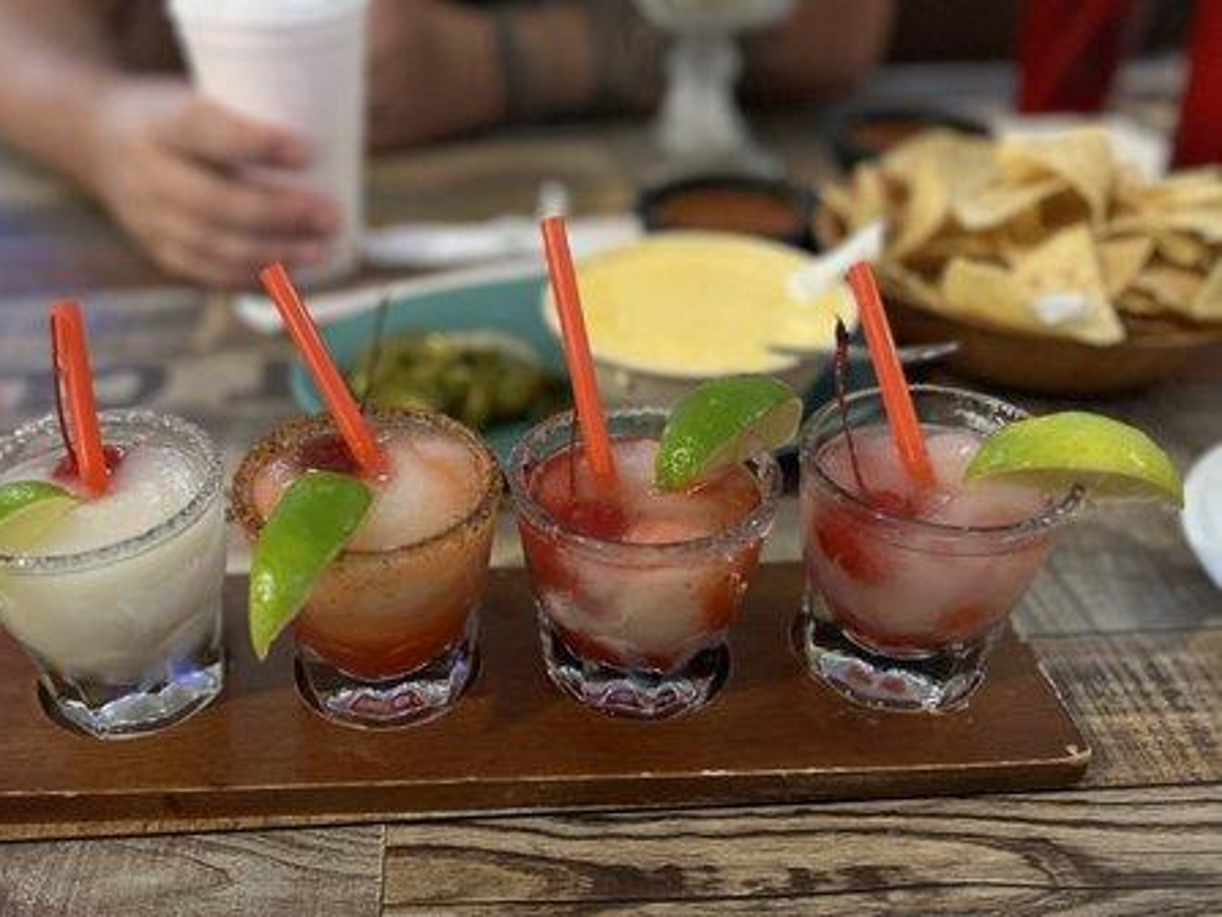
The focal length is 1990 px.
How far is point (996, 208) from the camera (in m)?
0.75
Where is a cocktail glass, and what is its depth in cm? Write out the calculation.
Pixel: (115, 574)
Endpoints: (102, 413), (140, 732)
Apparent span = √((140 − 102)² + (732 − 413)²) = 321 px
Physical span ≈ 9.3 cm
Distance from the camera = focal length × physical span ÷ apparent span = 1990 × 9.3 ÷ 321 = 57.7 cm
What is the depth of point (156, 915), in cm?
54.4
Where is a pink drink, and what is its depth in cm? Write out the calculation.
Pixel: (912, 552)
Endpoints: (898, 708), (928, 388)
Apparent span = √((928 − 898)² + (708 − 388)²) = 321 px
Physical span ≈ 9.4 cm
Distance from the camera = focal length × physical span ÷ apparent span = 1990 × 9.4 ÷ 321 = 58.3 cm
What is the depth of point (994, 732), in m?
0.58
